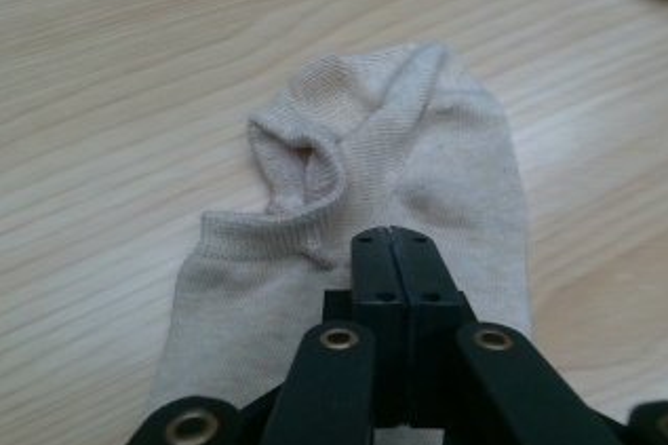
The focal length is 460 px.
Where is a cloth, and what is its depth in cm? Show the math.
Position in the image: (378, 136)
Edges: (190, 255), (517, 173)
Size in pixels = √((517 − 190)² + (255 − 173)²) = 337 px
Actual size ≈ 9.1 cm
Distance from the camera = focal length × actual size / size in pixels = 460 × 9.1 / 337 = 12.4 cm
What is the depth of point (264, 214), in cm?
11.0
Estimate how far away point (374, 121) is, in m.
0.118
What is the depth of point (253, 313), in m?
0.099
